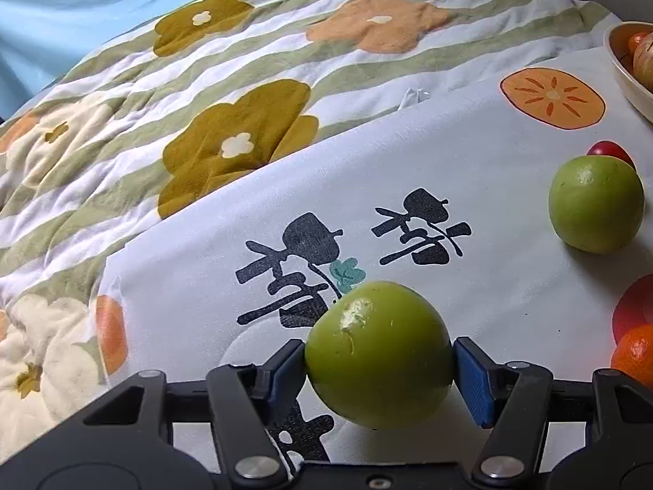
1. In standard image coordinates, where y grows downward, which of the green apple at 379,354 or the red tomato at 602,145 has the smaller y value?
the red tomato
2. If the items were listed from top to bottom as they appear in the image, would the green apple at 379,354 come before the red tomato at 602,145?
no
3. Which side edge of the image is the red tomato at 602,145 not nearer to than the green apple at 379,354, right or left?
left
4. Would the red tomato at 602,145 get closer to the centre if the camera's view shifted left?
no
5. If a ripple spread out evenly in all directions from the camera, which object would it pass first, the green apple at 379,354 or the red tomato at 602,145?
the green apple
